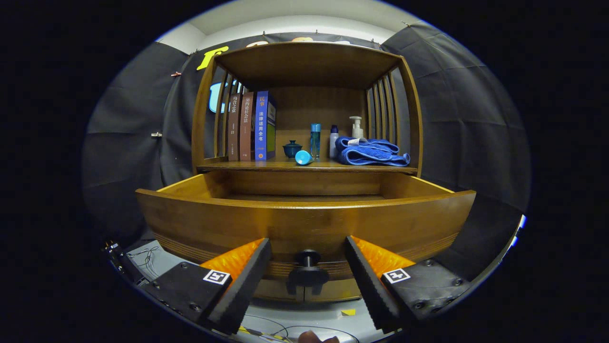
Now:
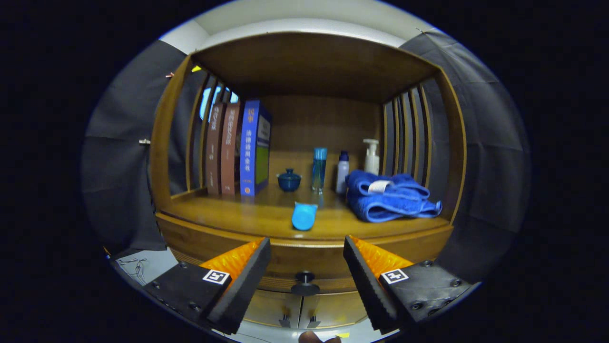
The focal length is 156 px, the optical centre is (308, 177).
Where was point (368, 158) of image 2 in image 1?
[354, 130]
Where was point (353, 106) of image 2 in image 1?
[342, 91]
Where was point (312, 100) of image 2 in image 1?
[307, 87]
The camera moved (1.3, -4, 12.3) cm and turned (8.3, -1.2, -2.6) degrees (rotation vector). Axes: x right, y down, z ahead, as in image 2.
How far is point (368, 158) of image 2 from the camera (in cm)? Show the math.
Same point in image 1: (354, 130)
Lens distortion: too large to triangulate
Estimated depth ≈ 41.0 cm
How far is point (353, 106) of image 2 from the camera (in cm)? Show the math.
Same point in image 1: (342, 91)
Lens distortion: too large to triangulate
Estimated depth ≈ 47.7 cm
